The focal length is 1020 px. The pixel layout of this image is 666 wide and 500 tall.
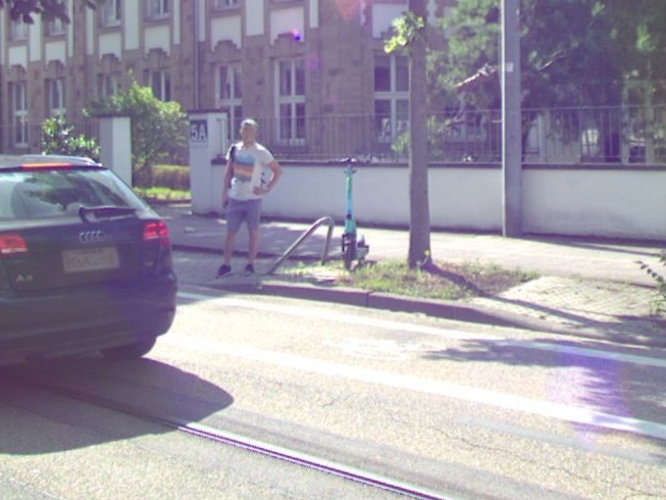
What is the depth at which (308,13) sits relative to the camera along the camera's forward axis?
25.1m

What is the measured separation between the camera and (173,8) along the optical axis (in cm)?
2881

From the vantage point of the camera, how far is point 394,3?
25.0 meters

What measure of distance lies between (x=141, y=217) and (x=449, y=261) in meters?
6.70

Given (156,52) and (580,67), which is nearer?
(580,67)

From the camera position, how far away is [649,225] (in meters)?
13.0

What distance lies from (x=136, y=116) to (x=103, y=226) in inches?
635

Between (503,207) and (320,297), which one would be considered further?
(503,207)

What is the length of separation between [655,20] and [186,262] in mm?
14687

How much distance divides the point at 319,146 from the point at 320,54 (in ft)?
7.21

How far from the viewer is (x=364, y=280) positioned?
34.4ft

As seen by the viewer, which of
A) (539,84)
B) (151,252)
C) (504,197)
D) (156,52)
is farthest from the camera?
(156,52)

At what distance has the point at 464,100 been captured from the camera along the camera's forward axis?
18.2 metres

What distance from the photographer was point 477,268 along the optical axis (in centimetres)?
1086

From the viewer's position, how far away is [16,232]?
5.56 meters

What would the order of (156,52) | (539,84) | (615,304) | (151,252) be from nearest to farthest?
(151,252)
(615,304)
(539,84)
(156,52)

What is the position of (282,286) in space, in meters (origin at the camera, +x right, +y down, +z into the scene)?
(-0.53, 0.36, 10.67)

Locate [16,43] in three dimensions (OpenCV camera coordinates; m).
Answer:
(-11.06, -7.03, 35.19)

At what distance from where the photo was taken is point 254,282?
1127 centimetres

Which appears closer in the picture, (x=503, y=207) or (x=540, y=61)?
(x=503, y=207)

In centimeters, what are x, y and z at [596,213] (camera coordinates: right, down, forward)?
(350, -47, 1351)

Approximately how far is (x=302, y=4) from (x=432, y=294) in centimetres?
1696

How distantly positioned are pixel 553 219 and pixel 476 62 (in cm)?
503
